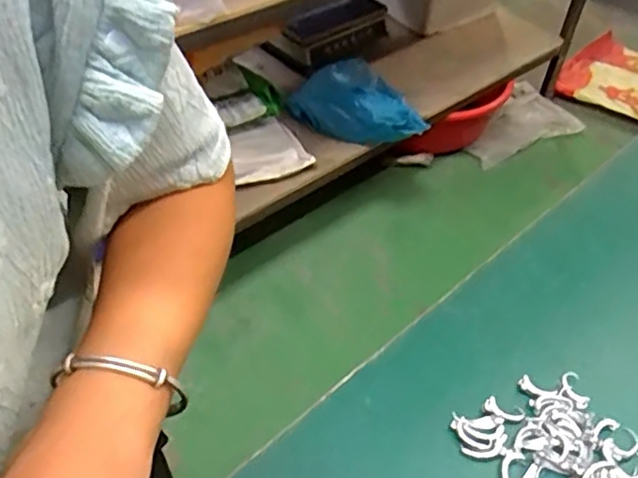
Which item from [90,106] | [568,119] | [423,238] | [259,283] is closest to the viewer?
[90,106]

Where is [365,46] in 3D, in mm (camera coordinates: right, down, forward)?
(118, -492, 1589)

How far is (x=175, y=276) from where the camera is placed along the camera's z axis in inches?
13.11

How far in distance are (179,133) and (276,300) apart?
97.0 cm

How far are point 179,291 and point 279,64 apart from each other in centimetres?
124.4

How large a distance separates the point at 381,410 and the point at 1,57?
8.92 inches

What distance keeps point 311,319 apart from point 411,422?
91.5cm

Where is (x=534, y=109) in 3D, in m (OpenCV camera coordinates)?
(0.596, -0.360, 1.728)

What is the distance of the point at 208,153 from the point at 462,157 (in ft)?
4.343

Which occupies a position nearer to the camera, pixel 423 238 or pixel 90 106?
pixel 90 106

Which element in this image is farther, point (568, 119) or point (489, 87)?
point (568, 119)

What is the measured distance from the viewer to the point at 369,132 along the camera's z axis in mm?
1265

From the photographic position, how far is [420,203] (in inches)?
60.15

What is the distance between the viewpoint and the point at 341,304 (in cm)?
126.0

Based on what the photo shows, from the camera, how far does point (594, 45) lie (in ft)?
6.208

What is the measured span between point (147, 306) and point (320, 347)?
844 millimetres

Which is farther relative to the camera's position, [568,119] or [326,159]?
[568,119]

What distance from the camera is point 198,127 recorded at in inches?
13.58

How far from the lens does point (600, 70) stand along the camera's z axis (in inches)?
74.12

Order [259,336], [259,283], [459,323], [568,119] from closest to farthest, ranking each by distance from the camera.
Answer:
[459,323] < [259,336] < [259,283] < [568,119]

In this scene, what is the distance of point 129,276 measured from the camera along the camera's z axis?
1.067ft

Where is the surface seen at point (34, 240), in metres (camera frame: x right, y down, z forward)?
(-0.114, 0.001, 0.248)

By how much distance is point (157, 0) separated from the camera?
23.3 cm
